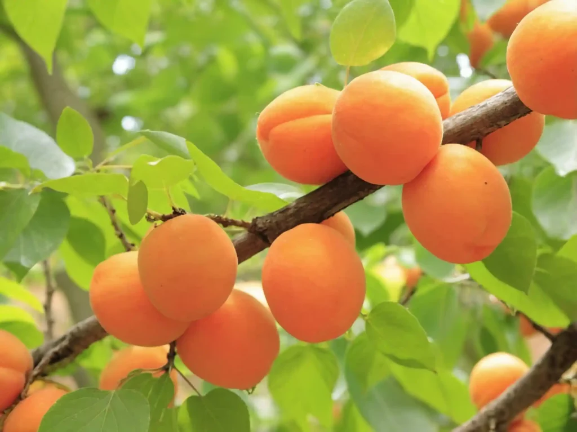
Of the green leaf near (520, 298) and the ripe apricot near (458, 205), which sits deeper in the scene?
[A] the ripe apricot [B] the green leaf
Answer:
B
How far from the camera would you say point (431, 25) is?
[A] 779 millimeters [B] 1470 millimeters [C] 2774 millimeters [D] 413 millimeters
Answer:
D
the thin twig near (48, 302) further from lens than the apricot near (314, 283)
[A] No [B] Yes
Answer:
B
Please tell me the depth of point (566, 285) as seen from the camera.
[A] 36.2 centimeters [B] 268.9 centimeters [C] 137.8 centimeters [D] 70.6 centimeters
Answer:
A
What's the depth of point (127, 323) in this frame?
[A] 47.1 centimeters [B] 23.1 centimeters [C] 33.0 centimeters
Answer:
C
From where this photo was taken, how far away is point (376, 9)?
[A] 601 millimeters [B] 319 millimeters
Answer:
B
